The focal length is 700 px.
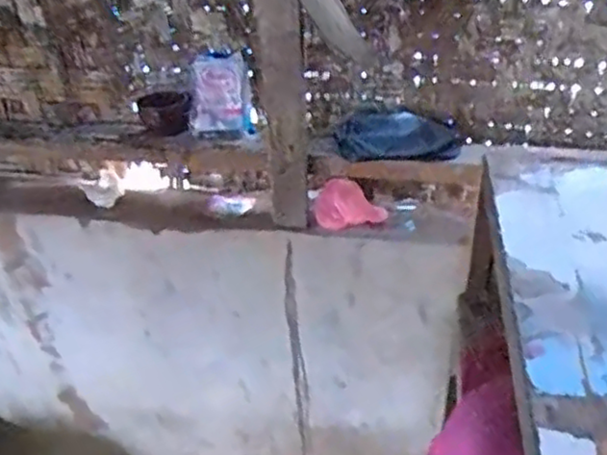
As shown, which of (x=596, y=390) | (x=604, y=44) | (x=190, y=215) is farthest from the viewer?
(x=190, y=215)

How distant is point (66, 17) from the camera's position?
47.11 inches

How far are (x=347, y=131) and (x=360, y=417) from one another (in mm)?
589

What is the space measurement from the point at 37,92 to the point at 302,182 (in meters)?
0.52

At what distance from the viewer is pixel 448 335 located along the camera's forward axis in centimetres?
126.4

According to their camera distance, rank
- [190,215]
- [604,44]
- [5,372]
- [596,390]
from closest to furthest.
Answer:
1. [596,390]
2. [604,44]
3. [190,215]
4. [5,372]

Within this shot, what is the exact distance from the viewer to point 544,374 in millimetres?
592

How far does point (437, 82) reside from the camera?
3.936ft

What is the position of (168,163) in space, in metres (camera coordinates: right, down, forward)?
(-0.240, -0.115, 1.270)

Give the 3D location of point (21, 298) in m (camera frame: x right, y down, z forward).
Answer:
(-0.551, 0.140, 1.396)

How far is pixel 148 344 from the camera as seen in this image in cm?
142.9

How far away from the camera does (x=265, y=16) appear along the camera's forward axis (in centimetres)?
105.8

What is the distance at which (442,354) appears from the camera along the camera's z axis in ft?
4.20

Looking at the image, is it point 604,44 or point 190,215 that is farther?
point 190,215

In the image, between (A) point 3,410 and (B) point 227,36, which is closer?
(B) point 227,36

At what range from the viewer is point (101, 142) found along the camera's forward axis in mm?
1256

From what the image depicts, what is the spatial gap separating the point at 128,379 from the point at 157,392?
0.218ft

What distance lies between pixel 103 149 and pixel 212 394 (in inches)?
21.84

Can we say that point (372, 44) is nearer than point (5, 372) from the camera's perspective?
Yes

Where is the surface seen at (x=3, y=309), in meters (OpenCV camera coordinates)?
(-0.597, 0.164, 1.423)

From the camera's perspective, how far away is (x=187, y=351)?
56.11 inches

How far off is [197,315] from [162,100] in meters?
0.41

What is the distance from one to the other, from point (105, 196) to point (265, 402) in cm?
52.6
